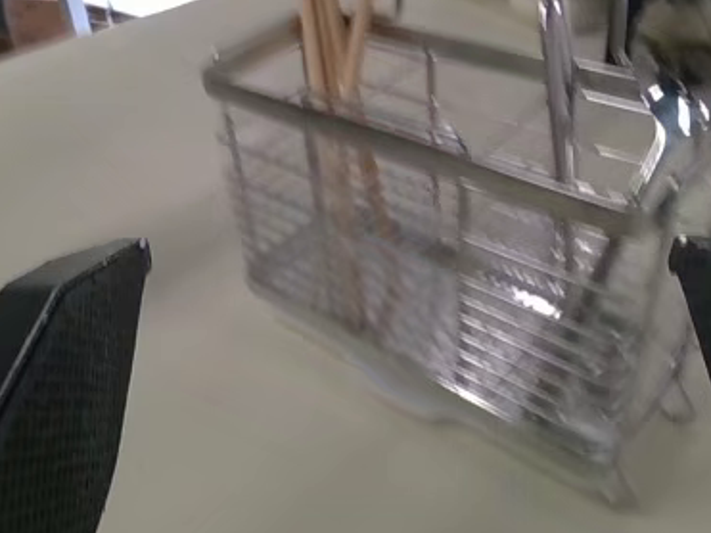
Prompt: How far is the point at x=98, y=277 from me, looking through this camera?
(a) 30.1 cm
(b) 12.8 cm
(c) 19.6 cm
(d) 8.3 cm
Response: d

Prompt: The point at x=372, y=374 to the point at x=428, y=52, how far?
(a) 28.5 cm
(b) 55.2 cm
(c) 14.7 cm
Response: c

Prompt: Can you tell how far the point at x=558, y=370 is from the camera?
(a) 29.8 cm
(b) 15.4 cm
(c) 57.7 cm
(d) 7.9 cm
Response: a

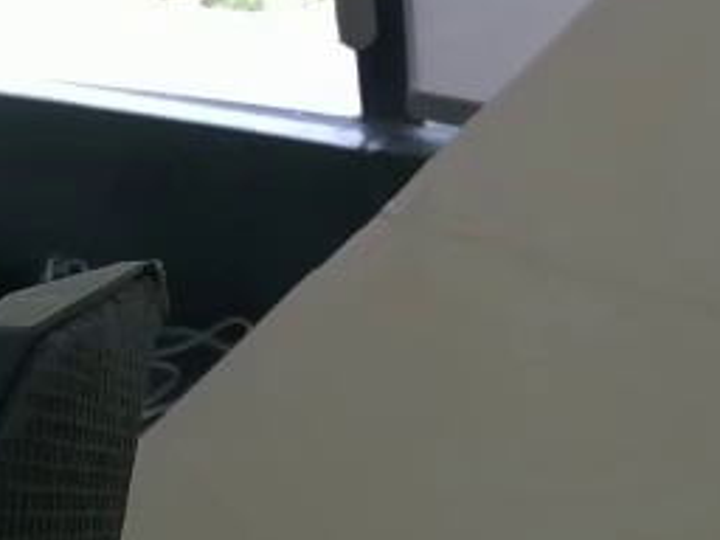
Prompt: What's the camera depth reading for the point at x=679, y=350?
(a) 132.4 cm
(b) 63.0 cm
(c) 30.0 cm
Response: c

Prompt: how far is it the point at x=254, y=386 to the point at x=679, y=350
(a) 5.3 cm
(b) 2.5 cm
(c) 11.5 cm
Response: c

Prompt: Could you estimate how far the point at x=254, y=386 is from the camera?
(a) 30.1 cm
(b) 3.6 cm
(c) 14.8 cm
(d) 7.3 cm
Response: a

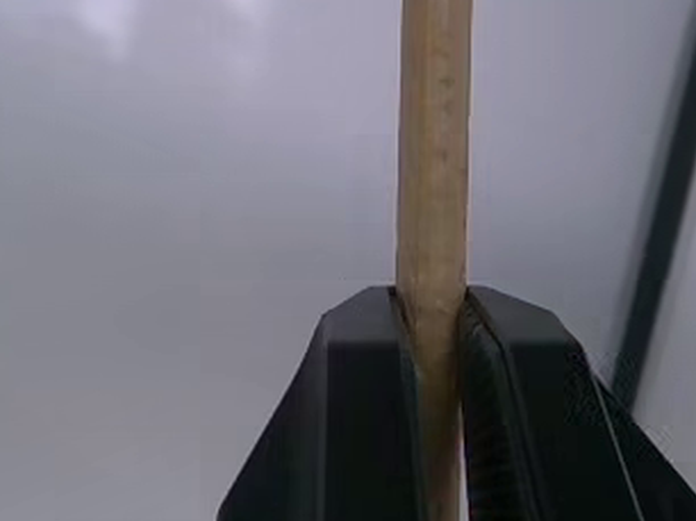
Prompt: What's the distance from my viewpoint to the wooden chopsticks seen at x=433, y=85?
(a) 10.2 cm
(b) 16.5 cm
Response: a

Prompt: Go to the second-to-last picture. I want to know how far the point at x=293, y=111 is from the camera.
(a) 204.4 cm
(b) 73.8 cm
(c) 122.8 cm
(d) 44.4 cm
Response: c

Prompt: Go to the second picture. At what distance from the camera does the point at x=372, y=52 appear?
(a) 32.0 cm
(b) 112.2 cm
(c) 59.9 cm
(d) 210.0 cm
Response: b

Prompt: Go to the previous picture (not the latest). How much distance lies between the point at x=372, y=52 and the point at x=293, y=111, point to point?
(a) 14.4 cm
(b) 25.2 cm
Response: a

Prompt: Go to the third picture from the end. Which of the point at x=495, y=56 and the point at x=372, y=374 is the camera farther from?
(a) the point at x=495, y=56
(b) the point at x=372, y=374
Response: b

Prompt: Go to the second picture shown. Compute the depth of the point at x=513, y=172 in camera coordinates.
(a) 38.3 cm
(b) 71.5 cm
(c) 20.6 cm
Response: a

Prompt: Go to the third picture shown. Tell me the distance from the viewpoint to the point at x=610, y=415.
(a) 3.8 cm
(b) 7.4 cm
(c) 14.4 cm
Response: b

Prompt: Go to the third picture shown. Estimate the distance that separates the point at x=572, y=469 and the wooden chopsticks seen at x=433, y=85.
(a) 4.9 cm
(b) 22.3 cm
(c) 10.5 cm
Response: a

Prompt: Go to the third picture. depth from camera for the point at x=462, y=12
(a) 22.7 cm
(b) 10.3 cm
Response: b

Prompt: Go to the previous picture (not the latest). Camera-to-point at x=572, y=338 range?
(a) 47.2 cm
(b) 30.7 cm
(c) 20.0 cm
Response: b

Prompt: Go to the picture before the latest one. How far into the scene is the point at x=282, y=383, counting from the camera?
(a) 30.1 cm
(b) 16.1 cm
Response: a

